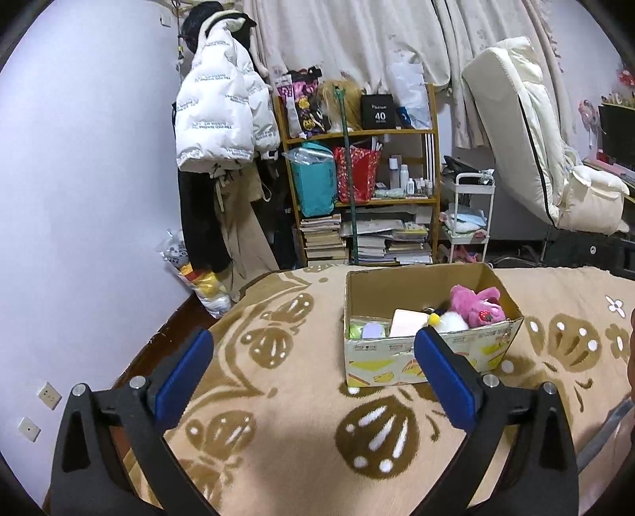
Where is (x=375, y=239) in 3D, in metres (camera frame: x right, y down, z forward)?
(0.301, -0.093, 1.181)

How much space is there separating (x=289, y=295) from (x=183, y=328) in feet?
2.949

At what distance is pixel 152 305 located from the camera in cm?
96.3

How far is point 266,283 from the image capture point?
63.8 centimetres

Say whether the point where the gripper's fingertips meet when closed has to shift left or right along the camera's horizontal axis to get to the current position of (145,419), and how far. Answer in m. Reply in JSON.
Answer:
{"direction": "left", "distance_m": 0.048}

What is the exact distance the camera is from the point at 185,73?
3.101 ft

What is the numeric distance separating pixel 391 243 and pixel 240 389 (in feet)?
3.407

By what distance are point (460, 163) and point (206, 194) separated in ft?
3.478

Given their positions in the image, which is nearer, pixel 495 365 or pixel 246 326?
pixel 495 365

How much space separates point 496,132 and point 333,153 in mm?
790

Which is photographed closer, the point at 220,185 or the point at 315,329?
the point at 315,329

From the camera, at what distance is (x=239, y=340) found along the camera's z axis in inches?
17.53

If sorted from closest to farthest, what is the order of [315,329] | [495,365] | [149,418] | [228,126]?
[149,418] < [495,365] < [315,329] < [228,126]

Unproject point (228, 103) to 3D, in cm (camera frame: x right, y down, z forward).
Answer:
(-29.4, -52.9, 67.7)

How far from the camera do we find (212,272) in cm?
106.9

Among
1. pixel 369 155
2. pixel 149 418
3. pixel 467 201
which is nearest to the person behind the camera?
pixel 149 418

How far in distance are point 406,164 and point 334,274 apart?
2.940 ft

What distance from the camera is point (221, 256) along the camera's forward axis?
1.056 meters

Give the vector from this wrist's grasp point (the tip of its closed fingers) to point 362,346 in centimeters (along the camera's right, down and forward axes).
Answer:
(5.5, 6.4, 12.9)

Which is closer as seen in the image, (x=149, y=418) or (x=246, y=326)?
(x=149, y=418)

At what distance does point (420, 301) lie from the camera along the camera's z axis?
1.274ft

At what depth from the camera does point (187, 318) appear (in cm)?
116.2

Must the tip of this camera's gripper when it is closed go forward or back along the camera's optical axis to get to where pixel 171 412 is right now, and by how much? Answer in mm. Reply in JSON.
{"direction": "back", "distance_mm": 72}

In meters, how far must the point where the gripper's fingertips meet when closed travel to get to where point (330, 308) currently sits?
0.363

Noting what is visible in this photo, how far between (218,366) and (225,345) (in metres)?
0.056

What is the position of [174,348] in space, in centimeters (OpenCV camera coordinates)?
(-71.5, 46.0, 104.5)

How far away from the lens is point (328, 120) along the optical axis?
100.0 centimetres
